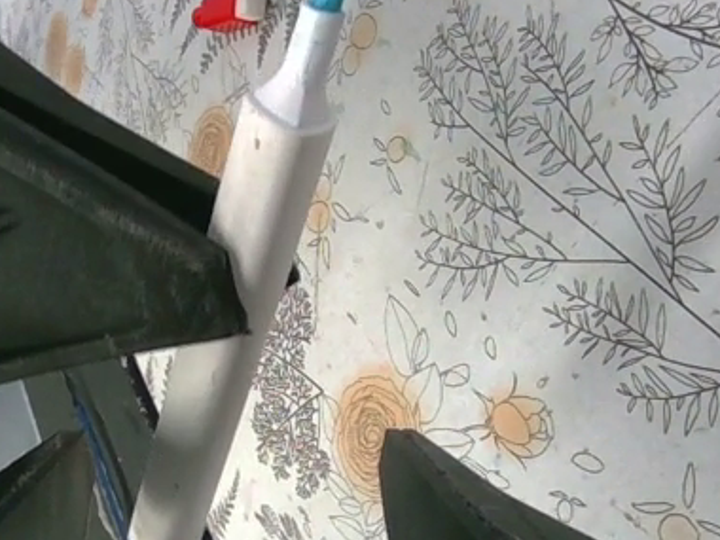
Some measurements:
Query: Along the viewing direction, how far away is the point at (309, 487)?
Result: 11.0 inches
Query: Along the viewing direction, how far away is the point at (239, 196)?
Result: 4.2 inches
Query: Along the viewing direction, how far away is the point at (129, 254)?
Result: 4.4 inches
Query: Along the viewing direction, how far away is the point at (19, 313)?
Result: 4.7 inches
Query: Along the viewing direction, how far away is the point at (448, 48)?
Result: 9.5 inches
Query: Along the viewing direction, how far away is the point at (118, 423)?
Result: 15.9 inches
Query: Tell me the distance from the viewpoint to the point at (343, 535).
Result: 10.4 inches
